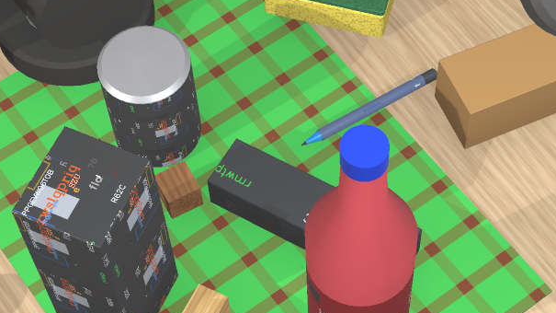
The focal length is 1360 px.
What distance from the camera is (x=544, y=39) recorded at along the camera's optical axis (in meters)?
1.142

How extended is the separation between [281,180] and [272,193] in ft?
0.045

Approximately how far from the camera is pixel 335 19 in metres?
1.209

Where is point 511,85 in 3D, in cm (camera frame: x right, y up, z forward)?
(19.3, 5.9, 112.0)

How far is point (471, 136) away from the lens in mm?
1143

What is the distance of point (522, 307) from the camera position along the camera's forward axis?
1083 millimetres

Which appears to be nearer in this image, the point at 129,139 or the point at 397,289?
the point at 397,289

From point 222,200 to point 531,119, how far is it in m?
0.274

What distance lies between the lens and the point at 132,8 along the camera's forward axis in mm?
1171

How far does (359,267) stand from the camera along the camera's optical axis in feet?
2.908

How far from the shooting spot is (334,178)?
114.7 centimetres

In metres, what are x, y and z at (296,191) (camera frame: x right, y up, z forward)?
(0.015, -0.028, 1.099)

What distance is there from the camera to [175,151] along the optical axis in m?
1.139

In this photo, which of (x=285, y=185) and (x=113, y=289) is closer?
(x=113, y=289)

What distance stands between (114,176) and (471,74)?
1.124ft

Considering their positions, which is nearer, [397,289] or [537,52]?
[397,289]

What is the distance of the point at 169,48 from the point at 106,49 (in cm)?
5.0
